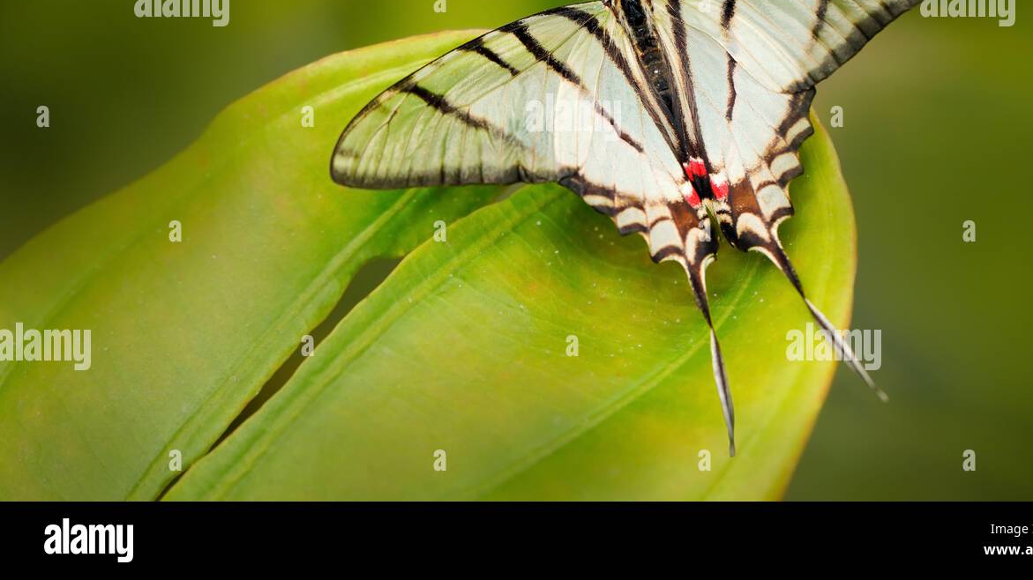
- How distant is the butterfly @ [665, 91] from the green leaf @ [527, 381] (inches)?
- 1.5 in
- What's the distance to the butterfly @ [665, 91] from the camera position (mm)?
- 124 mm
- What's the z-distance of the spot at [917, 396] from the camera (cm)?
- 14.2 cm
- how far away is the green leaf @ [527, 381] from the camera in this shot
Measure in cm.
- 10.7 cm
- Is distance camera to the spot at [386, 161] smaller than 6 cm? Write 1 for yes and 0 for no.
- 0
